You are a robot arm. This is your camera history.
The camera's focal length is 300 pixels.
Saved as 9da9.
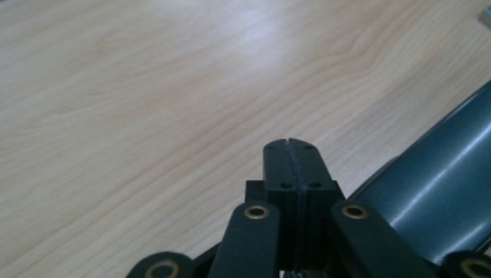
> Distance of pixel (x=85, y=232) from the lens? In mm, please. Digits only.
188
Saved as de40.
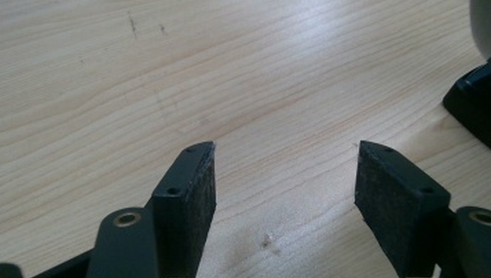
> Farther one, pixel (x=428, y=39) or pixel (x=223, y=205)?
pixel (x=428, y=39)
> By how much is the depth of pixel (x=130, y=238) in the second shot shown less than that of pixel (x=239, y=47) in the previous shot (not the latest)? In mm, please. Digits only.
208
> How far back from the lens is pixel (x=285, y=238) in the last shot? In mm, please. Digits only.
137
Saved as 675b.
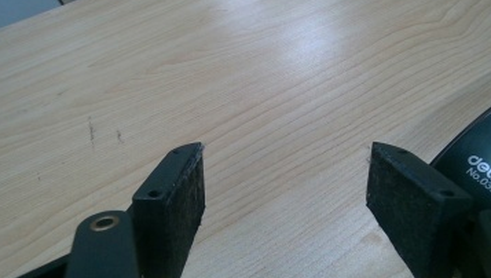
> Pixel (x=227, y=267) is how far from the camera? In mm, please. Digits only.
159
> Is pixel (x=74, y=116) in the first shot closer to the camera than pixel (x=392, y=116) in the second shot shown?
Nope
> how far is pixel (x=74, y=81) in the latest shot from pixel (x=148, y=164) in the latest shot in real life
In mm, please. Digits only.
146
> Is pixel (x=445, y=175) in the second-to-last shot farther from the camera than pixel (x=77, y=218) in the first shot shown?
Nope
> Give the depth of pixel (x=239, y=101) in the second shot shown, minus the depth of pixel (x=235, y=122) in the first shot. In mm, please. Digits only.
-36
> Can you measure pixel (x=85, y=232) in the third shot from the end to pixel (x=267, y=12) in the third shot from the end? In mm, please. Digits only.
244
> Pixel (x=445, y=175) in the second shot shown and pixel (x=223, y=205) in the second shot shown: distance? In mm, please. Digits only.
113
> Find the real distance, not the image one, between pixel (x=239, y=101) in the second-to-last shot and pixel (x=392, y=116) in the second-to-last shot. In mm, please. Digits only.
91
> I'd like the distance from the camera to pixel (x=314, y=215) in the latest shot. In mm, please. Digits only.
168
